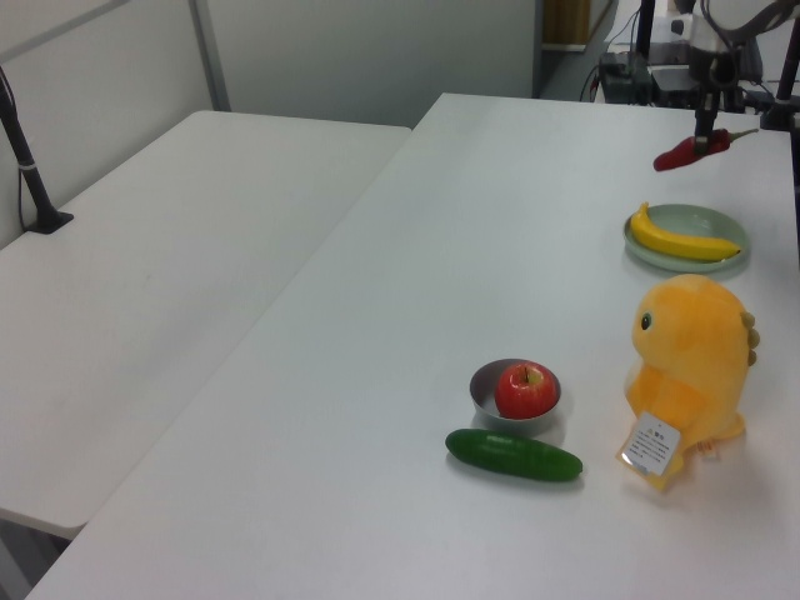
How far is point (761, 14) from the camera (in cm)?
101.1
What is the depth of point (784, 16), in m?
1.045
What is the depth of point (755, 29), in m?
1.031
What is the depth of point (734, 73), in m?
1.207
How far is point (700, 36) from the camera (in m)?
1.181
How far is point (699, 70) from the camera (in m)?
1.215
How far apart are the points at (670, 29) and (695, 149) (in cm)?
20.2
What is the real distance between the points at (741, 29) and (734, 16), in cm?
2.1
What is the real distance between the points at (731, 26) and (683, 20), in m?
0.190
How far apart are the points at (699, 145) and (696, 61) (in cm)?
14.2
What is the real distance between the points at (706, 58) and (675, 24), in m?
0.086
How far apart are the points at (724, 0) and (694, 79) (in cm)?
20.7
